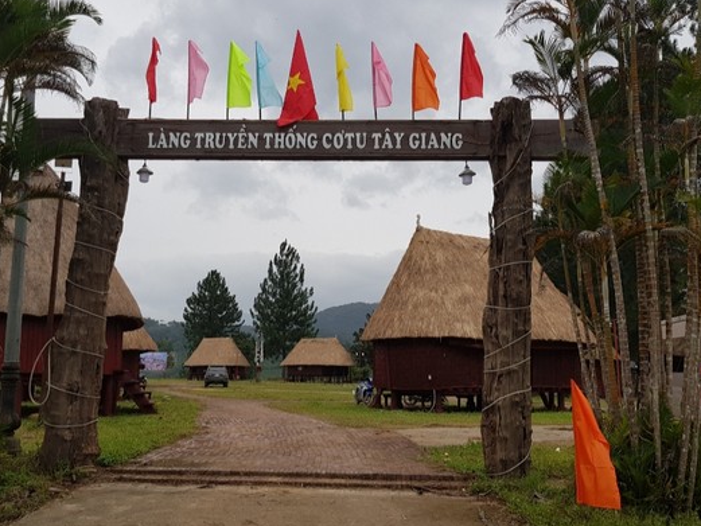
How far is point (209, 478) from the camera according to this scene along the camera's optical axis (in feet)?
28.9

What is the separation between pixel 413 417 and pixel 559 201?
12.4 m

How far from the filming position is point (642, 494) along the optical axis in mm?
6810

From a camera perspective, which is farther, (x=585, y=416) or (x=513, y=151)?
(x=513, y=151)

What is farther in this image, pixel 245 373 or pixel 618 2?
pixel 245 373

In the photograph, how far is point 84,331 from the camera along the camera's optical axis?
8719 millimetres

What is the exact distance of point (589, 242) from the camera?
6.71m

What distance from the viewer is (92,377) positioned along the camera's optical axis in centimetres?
871

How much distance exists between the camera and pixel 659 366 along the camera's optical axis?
22.9 ft

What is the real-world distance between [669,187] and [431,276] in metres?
16.4

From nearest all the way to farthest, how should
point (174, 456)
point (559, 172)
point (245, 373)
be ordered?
point (559, 172) < point (174, 456) < point (245, 373)

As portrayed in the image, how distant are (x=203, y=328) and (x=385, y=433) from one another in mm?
62102

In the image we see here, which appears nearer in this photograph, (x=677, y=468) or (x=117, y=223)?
(x=677, y=468)

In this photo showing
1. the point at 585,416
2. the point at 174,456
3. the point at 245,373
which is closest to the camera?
the point at 585,416

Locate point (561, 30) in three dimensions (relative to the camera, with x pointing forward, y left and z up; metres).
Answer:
(7.60, -2.17, 2.39)

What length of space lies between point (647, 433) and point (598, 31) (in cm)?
421

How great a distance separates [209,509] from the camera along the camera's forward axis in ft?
23.3

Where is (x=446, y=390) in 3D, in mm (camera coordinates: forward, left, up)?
(22011, -2812, -3773)

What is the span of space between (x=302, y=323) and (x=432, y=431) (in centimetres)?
5858

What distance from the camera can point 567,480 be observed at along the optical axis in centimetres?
862

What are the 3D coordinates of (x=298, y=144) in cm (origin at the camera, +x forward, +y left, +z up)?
(917, 66, 149)

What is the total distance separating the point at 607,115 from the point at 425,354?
47.1 feet

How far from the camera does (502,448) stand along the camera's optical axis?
8.70 metres
